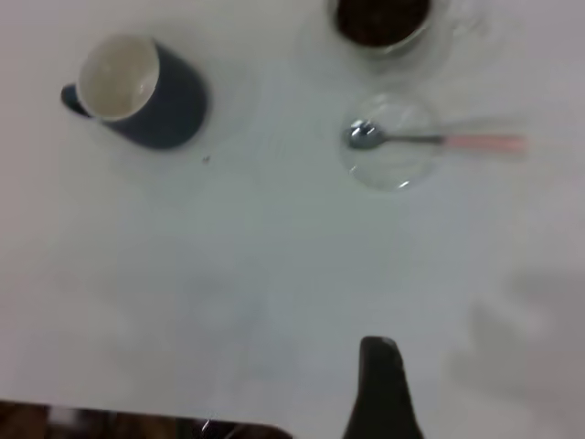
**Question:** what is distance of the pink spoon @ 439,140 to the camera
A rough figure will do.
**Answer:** Roughly 19 inches

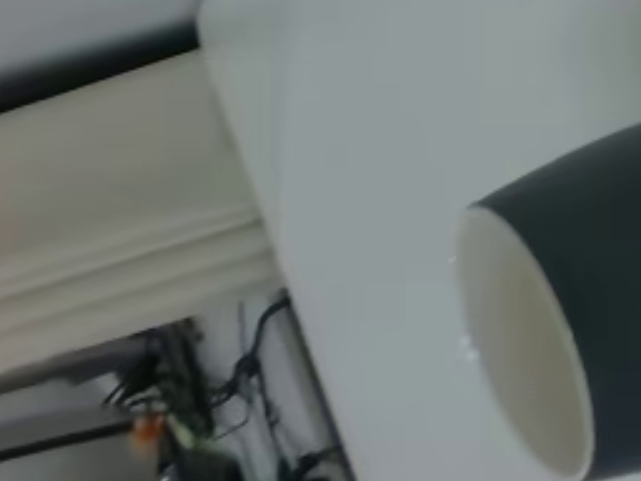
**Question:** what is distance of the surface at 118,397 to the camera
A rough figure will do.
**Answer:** Roughly 87 inches

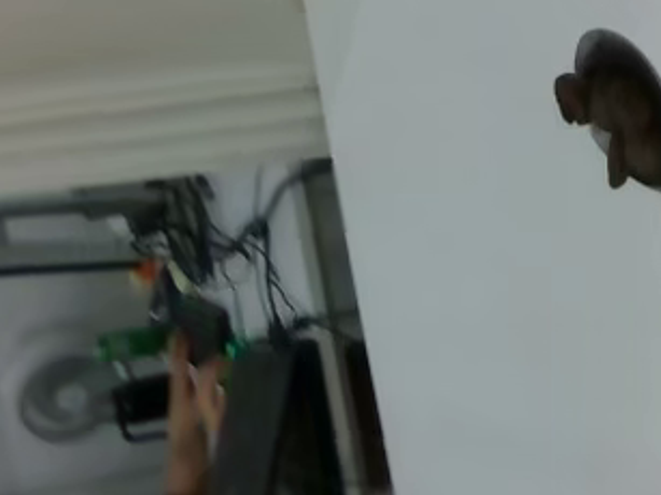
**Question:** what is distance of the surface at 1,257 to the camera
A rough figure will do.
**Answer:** Roughly 81 inches

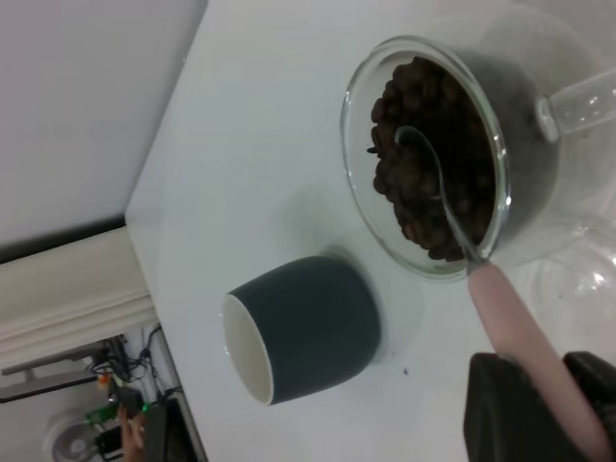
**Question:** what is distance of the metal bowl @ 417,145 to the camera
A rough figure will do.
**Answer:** Roughly 9 inches

